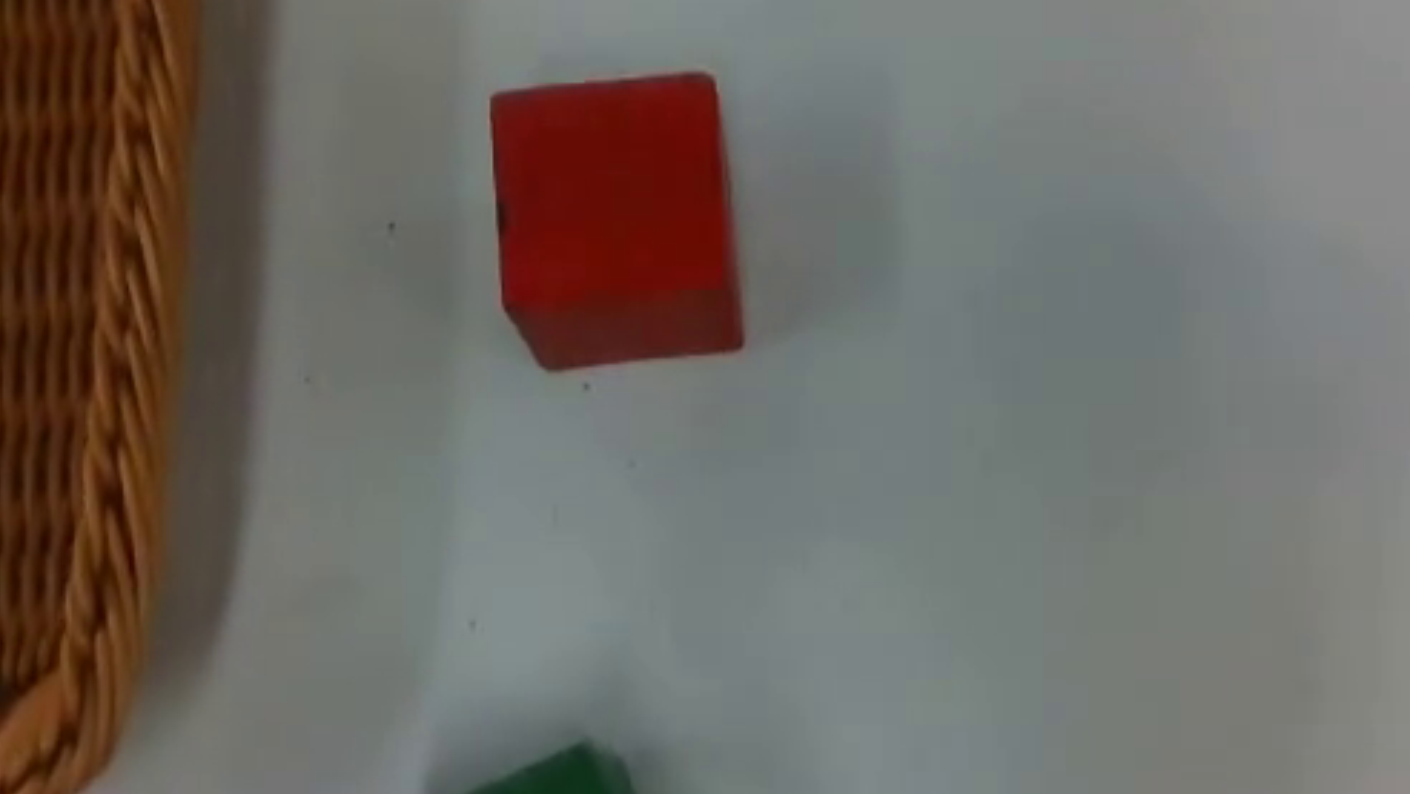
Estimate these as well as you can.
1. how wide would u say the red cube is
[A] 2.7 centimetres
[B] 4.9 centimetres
B
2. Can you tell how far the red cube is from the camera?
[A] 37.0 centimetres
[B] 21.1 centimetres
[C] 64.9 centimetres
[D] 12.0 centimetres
A
